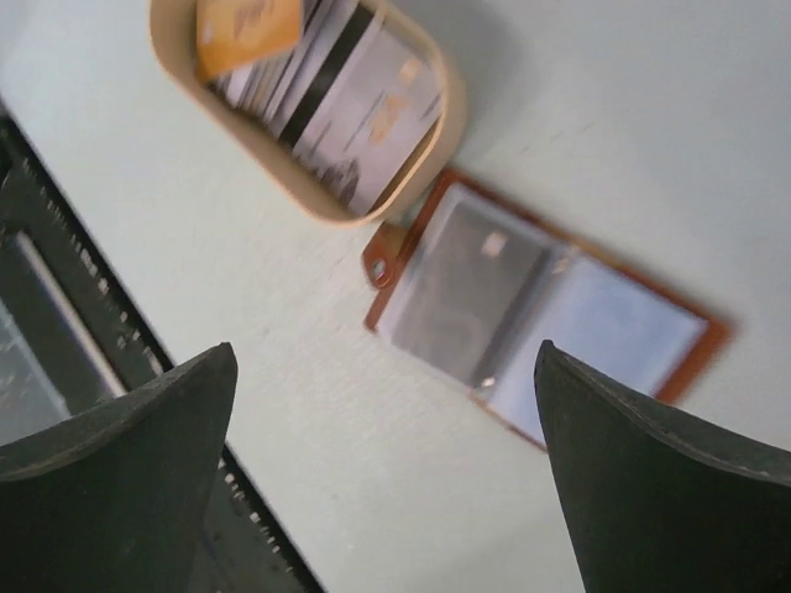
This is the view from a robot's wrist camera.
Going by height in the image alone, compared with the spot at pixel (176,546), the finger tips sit higher.
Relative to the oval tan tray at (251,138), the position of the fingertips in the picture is lower.
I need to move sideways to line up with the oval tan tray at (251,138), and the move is 7.5 centimetres left.
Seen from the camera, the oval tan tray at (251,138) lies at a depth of 29.8 centimetres.
